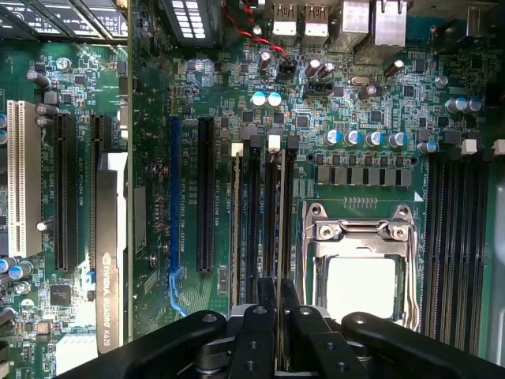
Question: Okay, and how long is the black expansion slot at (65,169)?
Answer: 8.8 centimetres

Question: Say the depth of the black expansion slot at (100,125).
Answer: 17.4 centimetres

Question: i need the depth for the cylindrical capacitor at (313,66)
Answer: 17.6 centimetres

